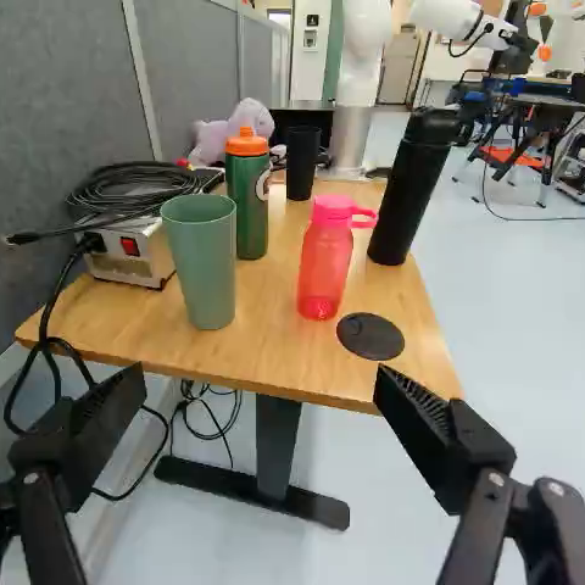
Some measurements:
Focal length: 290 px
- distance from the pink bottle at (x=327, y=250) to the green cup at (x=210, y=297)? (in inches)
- 6.3 inches
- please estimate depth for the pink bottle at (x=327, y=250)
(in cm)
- 36.2 centimetres
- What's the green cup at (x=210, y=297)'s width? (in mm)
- 71 millimetres
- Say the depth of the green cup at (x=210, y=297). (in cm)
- 37.7 centimetres
